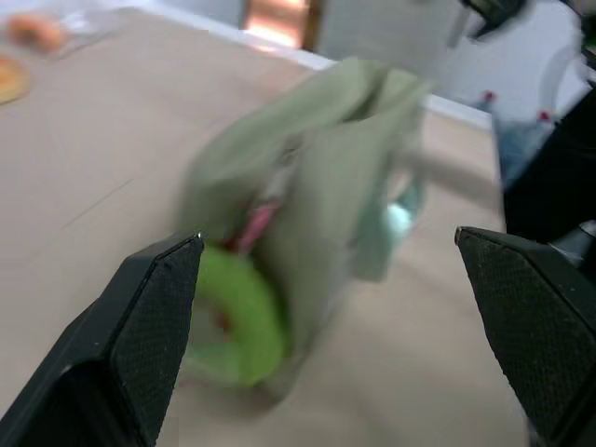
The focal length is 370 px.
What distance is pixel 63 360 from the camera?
5.5cm

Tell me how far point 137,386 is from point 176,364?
0.68 inches

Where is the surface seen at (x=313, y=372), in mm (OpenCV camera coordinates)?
(9, 100, 245)

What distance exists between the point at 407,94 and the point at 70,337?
26.2 cm

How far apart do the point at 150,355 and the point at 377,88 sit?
0.266 meters

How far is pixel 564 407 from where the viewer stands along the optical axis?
2.43 inches

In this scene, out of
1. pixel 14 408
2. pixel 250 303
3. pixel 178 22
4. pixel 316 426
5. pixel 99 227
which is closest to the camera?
pixel 14 408

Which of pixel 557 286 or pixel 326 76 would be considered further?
pixel 326 76

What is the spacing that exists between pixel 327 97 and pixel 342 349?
178mm

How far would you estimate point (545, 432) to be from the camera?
66 mm

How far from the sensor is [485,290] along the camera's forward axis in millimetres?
89

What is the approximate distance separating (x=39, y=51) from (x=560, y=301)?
0.665 m

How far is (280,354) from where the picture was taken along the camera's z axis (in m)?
0.183

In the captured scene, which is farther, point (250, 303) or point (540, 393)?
point (250, 303)

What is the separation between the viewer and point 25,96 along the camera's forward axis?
0.431 meters

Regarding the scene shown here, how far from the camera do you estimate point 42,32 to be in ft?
1.659

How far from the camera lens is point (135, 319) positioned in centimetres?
6.3

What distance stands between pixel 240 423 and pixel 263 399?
0.75 inches

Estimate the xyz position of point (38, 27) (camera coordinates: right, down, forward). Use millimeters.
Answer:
(-364, -275, 506)

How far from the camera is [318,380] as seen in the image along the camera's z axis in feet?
0.793

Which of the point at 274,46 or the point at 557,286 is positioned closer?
the point at 557,286

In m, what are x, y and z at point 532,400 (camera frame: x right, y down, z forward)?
(0.045, 0.034, 0.070)

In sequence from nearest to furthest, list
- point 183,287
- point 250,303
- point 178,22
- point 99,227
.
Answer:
1. point 183,287
2. point 250,303
3. point 99,227
4. point 178,22
